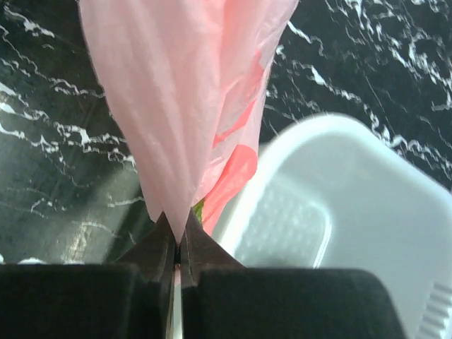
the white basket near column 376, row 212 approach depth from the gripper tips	107 mm
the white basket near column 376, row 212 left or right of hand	right
